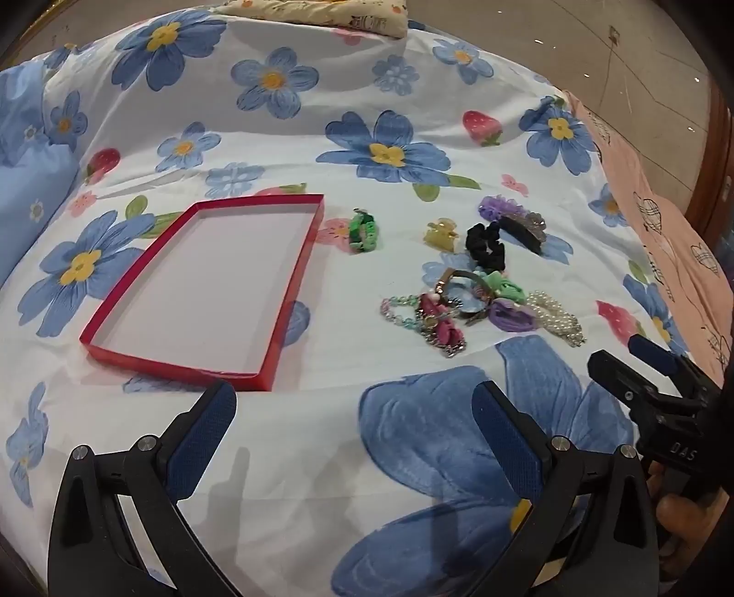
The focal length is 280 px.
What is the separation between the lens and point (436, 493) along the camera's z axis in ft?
0.434

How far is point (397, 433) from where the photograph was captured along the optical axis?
0.153m

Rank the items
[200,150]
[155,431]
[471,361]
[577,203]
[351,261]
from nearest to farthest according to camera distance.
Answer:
[155,431] < [471,361] < [351,261] < [200,150] < [577,203]

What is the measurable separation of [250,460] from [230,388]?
61 millimetres

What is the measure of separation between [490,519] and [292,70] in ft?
2.356

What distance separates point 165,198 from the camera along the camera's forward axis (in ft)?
1.323

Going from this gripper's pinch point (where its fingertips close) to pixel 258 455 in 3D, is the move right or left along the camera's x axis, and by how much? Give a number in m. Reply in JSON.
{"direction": "left", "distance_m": 0.052}

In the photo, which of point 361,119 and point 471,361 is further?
point 361,119

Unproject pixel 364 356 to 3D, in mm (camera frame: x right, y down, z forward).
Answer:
(8, 42, 219)

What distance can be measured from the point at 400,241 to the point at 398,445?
252 mm

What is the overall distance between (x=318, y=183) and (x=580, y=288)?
0.435 metres

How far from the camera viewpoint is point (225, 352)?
0.216 meters

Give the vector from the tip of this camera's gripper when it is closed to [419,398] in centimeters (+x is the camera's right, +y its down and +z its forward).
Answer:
(4.0, 2.3, 3.2)

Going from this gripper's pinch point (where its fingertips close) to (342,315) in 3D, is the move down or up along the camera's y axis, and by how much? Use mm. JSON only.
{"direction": "up", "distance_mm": 23}

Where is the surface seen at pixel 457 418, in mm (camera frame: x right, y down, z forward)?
(67, 74, 163)

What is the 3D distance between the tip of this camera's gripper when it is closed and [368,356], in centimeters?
8.8

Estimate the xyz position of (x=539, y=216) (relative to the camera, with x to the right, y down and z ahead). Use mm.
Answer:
(293, -136, 364)

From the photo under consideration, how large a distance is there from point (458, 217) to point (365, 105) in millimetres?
347

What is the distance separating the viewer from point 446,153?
57.0cm

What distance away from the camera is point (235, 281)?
281mm

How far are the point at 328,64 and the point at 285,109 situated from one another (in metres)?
0.143

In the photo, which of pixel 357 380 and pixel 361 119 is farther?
pixel 361 119

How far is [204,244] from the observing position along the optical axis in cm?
33.0

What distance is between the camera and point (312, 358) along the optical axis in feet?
0.699

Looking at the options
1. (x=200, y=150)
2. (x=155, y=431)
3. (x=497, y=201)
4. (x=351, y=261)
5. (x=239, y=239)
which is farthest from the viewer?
(x=200, y=150)

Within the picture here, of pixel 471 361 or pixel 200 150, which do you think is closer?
pixel 471 361

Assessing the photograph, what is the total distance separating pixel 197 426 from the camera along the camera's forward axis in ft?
0.246
